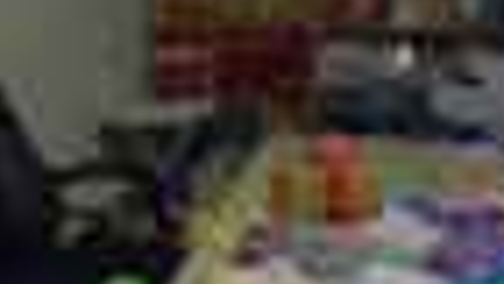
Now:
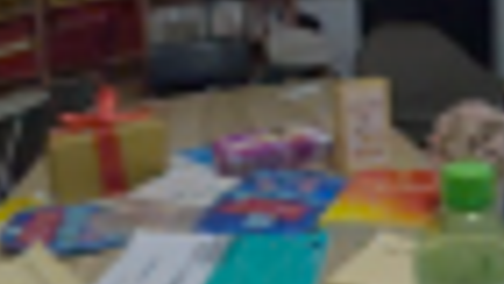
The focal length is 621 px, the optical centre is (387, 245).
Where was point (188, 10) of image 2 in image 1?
[357, 50]
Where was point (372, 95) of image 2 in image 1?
out of view
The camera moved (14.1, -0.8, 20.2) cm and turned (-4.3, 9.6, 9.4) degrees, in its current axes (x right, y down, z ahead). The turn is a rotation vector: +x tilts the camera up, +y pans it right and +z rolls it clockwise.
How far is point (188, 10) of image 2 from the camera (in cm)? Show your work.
Same point in image 1: (357, 50)
Lens distortion: too large to triangulate
Estimated depth: about 312.3 cm
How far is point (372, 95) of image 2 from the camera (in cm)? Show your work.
Same point in image 1: out of view, so can't triangulate
Estimated depth: about 100.4 cm
